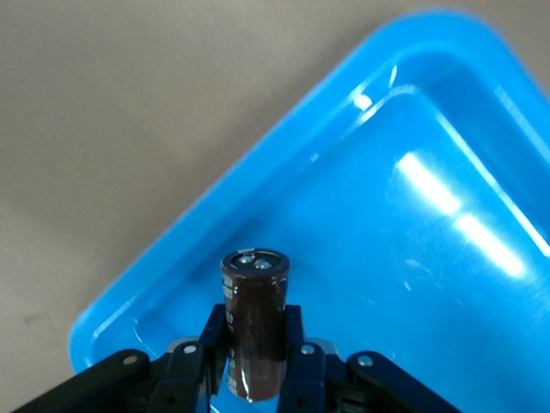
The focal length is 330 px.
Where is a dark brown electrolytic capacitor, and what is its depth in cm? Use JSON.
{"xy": [254, 273], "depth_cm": 13.3}
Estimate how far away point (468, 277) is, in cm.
17.9
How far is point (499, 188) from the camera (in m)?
0.17
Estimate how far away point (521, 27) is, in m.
0.15
